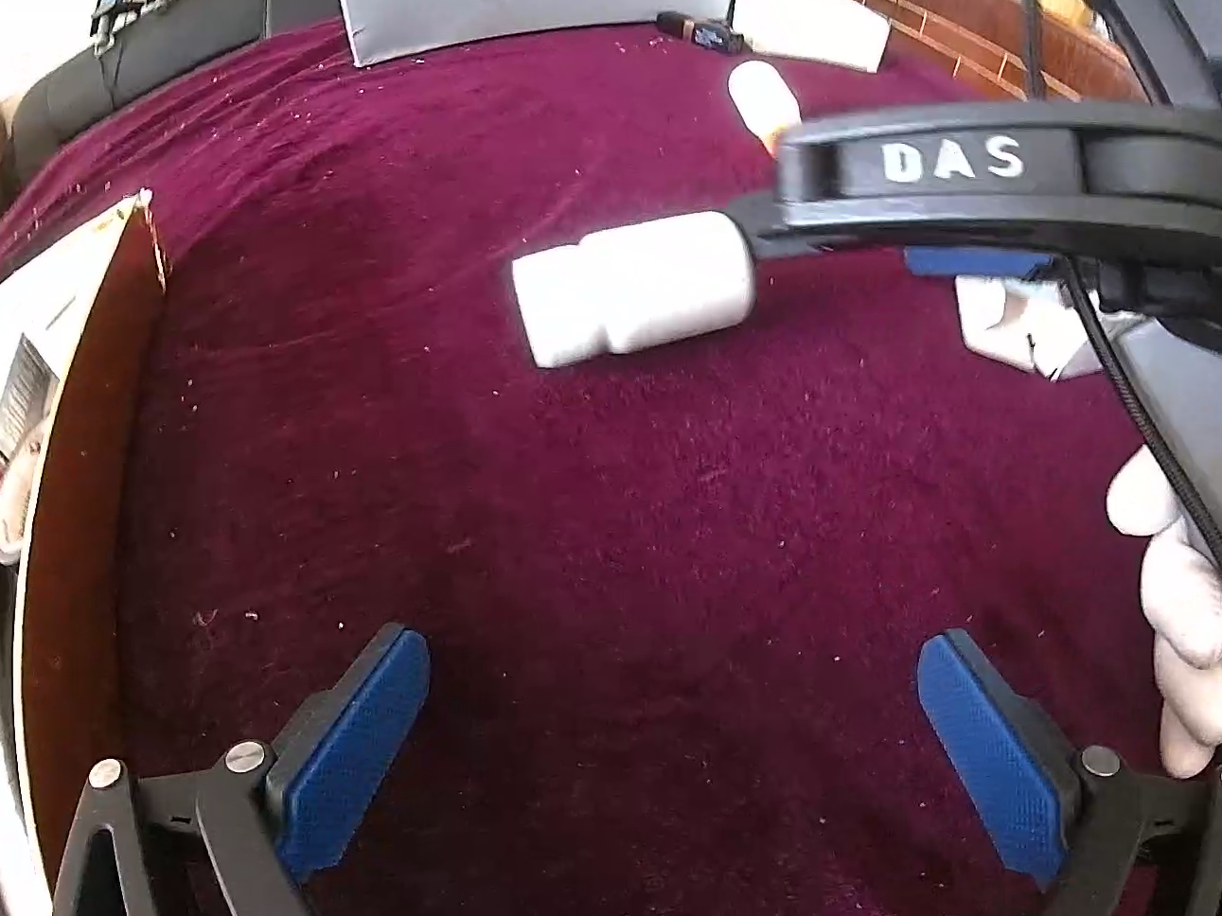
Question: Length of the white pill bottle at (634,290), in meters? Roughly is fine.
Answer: 0.06 m.

